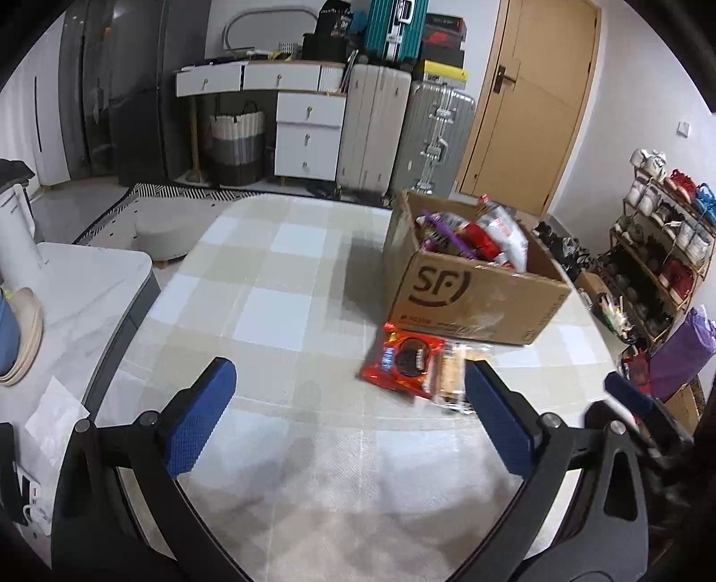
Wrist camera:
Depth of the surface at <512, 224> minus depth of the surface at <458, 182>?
About -74.4in.
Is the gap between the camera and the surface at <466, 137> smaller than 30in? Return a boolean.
False
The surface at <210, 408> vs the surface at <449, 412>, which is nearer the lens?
The surface at <210, 408> is the nearer one.
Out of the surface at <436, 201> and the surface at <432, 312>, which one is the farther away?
The more distant is the surface at <436, 201>.
